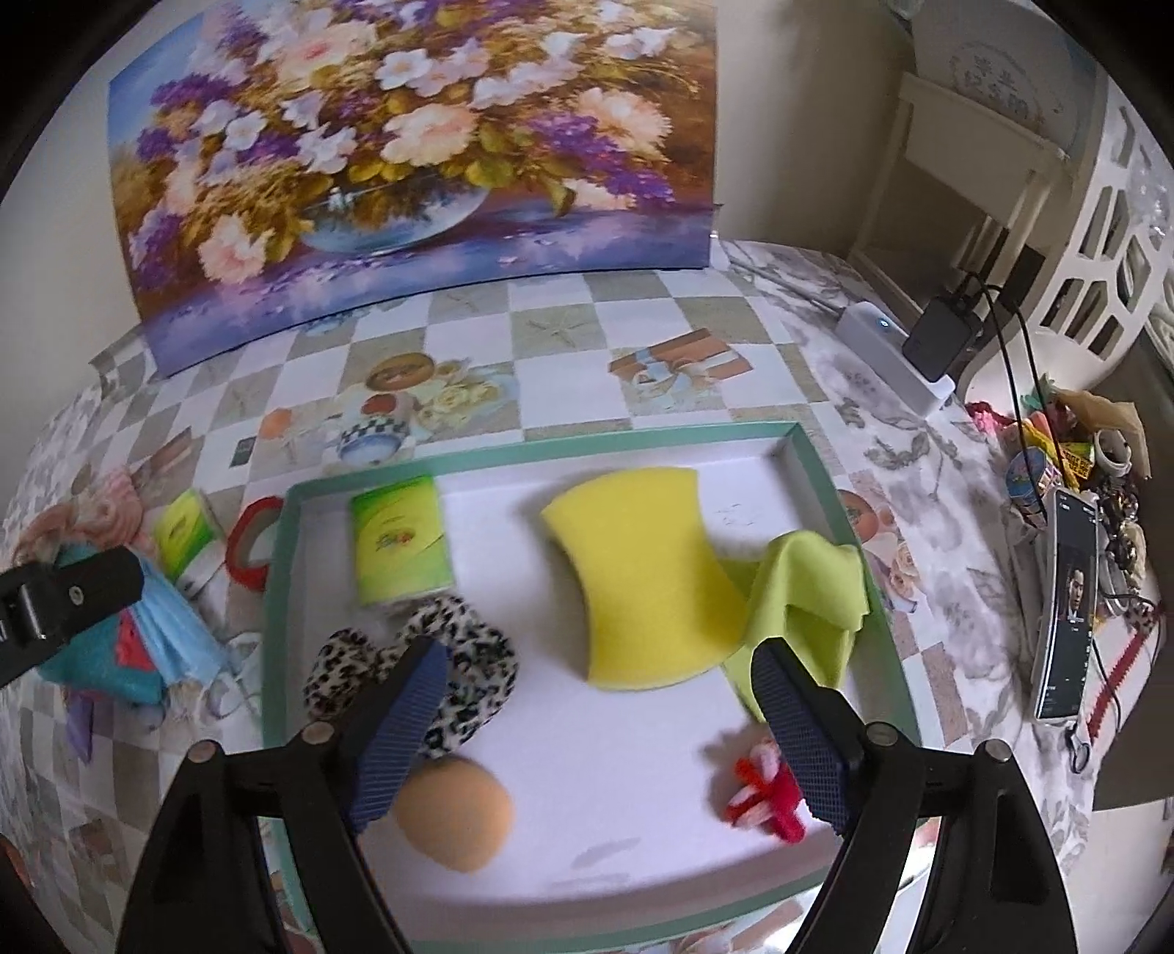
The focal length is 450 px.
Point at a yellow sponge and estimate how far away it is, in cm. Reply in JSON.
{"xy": [666, 614], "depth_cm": 18.0}
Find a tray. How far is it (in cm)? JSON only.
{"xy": [621, 853], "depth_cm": 15.6}
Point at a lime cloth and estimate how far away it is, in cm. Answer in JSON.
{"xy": [808, 597], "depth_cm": 17.1}
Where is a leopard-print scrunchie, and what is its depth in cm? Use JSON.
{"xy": [483, 664], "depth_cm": 17.5}
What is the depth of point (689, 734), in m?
0.18
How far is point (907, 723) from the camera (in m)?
0.16
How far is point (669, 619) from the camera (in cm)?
17.9
